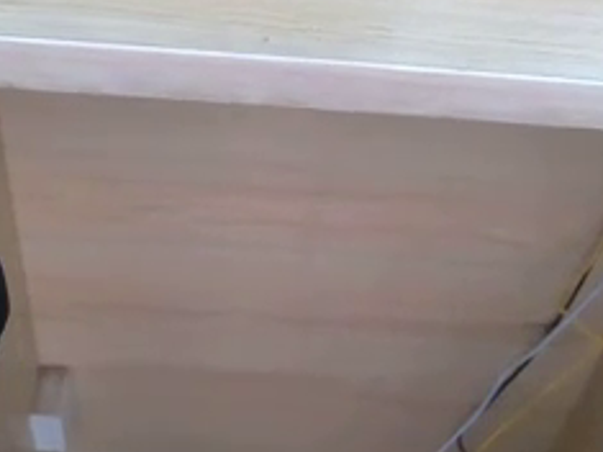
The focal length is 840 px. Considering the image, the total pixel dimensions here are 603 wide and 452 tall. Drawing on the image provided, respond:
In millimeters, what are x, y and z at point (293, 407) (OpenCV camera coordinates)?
(-11, 250, 1152)

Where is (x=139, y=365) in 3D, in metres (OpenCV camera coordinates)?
(-0.209, 0.183, 1.084)

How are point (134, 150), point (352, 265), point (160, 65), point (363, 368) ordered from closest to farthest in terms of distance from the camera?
1. point (160, 65)
2. point (134, 150)
3. point (352, 265)
4. point (363, 368)

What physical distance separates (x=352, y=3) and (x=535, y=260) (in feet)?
2.488

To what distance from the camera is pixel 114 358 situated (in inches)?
42.30

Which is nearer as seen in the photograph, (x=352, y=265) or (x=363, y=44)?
(x=363, y=44)

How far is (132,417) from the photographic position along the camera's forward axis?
115.1cm

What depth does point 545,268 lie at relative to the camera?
3.310 ft

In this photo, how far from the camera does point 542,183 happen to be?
93.2 centimetres

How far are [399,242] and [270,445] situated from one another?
0.406 metres

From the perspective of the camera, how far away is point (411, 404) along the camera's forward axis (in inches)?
45.59

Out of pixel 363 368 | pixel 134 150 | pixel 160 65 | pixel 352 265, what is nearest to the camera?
pixel 160 65

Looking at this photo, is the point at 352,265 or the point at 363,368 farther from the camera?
the point at 363,368

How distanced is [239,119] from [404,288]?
0.300 meters

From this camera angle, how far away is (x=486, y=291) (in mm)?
1026

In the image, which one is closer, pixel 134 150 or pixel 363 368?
pixel 134 150

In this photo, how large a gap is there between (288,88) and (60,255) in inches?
29.60

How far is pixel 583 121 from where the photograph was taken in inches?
10.70

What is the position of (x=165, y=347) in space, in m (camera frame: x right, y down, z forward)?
(-0.173, 0.156, 1.064)

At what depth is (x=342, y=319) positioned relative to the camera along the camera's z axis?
3.436 ft

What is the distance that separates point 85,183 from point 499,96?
697 mm

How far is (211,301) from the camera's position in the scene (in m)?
1.018

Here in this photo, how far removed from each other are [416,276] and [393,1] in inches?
28.59
